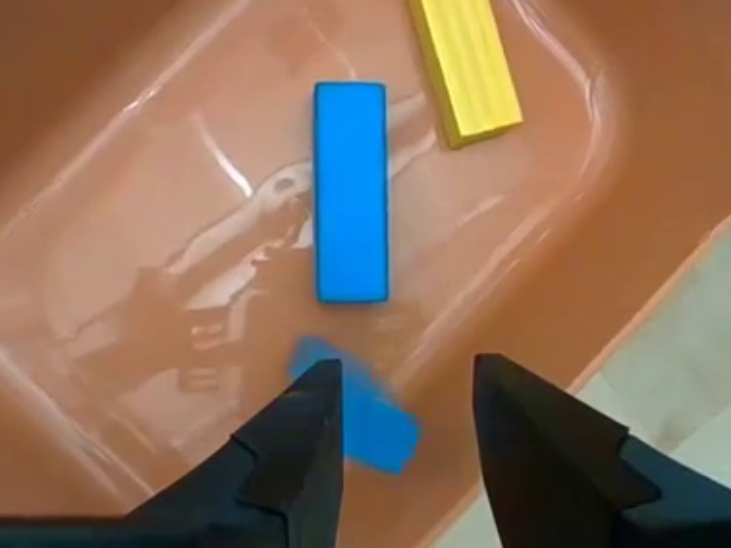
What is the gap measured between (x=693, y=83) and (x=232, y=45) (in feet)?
0.51

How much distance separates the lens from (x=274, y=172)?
22.5cm

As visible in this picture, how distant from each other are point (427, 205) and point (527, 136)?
46 millimetres

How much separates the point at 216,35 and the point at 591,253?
0.15 metres

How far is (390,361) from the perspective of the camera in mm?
229

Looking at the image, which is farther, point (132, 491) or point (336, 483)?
point (132, 491)

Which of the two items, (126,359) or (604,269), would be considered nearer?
(604,269)

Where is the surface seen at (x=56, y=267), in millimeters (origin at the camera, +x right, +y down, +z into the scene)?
(-109, -2, 215)

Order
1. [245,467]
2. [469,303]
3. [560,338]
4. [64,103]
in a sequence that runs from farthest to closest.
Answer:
1. [469,303]
2. [64,103]
3. [560,338]
4. [245,467]

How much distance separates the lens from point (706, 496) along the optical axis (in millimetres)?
61

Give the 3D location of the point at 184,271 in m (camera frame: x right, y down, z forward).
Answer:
(-0.065, -0.001, 0.220)

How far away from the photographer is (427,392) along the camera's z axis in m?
0.22

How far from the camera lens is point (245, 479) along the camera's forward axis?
0.212ft

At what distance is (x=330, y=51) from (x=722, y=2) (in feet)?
0.41

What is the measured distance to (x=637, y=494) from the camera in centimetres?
6.2

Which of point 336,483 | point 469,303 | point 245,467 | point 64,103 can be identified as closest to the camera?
point 245,467

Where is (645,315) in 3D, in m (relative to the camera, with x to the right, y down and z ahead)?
(0.072, 0.011, 0.163)

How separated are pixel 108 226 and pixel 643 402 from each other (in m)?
0.21

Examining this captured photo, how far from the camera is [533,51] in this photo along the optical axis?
0.24m

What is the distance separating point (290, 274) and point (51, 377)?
9.1 cm

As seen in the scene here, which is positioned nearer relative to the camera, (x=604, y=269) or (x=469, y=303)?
(x=604, y=269)

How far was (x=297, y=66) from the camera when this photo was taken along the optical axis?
0.741ft

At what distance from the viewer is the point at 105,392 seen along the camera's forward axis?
0.22 m
